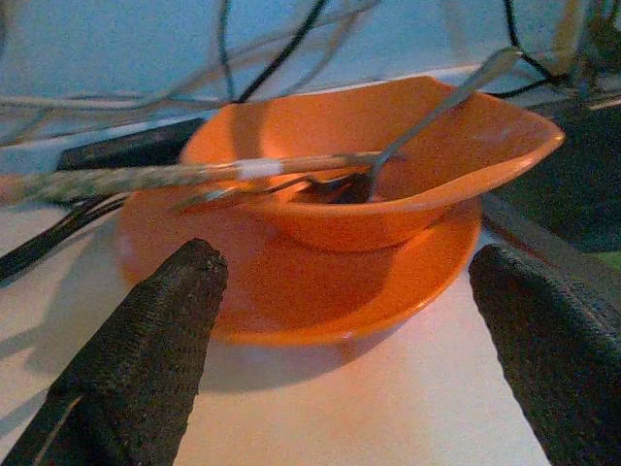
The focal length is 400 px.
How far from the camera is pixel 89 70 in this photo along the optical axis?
32.0 cm

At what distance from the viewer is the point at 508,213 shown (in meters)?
0.240

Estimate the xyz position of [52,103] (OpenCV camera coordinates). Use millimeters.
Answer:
(-217, -107, 319)

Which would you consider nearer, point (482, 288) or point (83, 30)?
point (482, 288)

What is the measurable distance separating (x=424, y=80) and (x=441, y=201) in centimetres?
15.9

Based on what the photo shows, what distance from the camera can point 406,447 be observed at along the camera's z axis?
127mm

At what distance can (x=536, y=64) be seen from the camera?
413 mm

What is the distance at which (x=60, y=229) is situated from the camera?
0.251 meters

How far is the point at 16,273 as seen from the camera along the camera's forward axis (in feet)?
0.764

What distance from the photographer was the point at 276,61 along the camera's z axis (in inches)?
12.01

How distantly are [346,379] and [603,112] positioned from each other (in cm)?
39.1

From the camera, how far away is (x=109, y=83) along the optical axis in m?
0.328

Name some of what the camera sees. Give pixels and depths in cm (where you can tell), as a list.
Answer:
- orange plastic bowl [388,160]: 25.0 cm
- metal spoon [477,81]
- matching orange plate [320,282]: 19.0 cm

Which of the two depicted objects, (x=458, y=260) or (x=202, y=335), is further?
(x=458, y=260)

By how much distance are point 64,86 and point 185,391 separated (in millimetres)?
343

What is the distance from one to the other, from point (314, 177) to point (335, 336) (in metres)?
0.102

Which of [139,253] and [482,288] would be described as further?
[139,253]

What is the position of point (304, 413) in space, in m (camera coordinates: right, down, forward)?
(-0.004, 0.065, 0.141)
